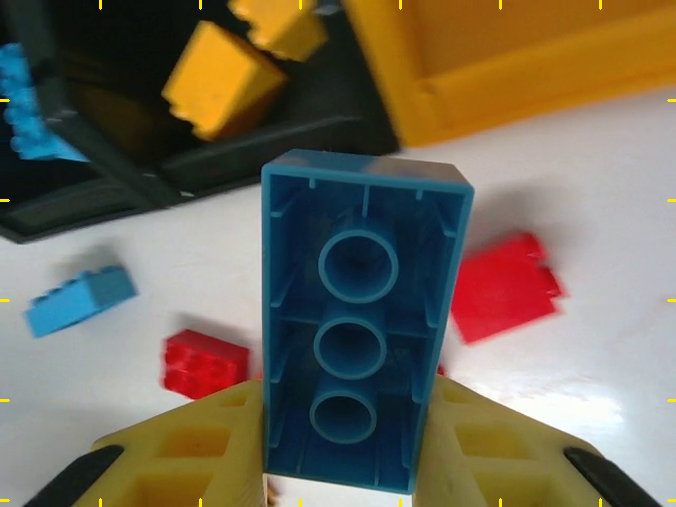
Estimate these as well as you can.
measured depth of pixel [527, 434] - 0.068 m
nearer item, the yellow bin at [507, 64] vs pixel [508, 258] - the yellow bin at [507, 64]
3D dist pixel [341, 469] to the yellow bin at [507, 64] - 0.127 m
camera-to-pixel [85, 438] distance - 0.312 m
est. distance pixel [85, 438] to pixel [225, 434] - 0.315 m
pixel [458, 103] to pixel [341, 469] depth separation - 0.057 m
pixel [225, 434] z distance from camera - 0.071 m
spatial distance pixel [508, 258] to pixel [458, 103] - 0.060 m
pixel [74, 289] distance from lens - 0.241 m
